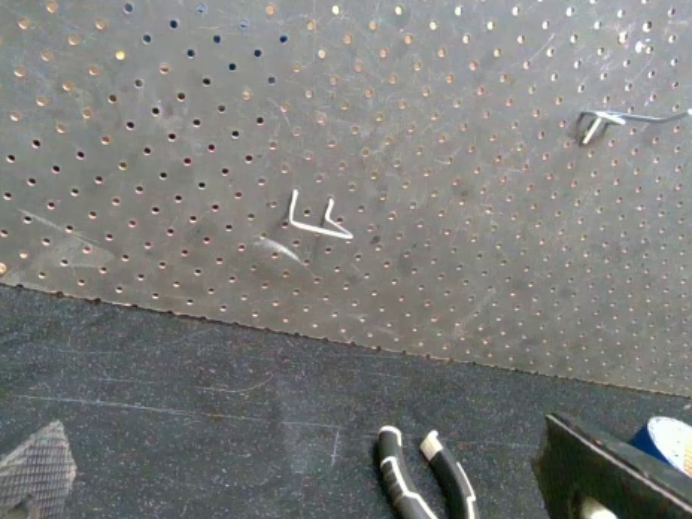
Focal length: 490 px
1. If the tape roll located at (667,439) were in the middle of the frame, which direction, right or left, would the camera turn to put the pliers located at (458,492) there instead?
left
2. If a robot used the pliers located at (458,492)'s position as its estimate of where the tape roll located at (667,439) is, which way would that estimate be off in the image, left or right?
left
